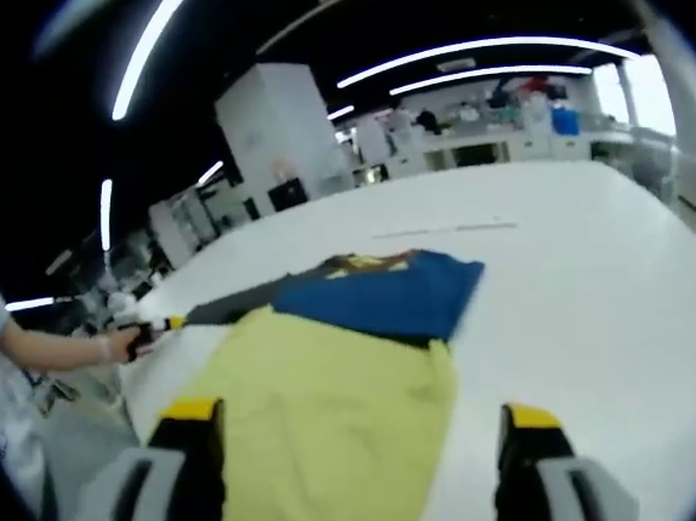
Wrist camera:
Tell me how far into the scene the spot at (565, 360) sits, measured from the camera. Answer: 14.0 centimetres
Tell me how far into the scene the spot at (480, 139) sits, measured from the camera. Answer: 187.9 centimetres
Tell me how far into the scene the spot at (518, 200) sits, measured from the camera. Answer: 46.0 centimetres
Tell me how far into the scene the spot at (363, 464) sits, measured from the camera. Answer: 13.9 centimetres
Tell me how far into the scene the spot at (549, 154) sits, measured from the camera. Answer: 148.7 centimetres
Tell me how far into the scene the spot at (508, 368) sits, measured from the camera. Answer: 16.5 centimetres
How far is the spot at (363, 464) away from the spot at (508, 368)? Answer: 13.8 centimetres
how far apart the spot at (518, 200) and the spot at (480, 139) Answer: 189.6 centimetres
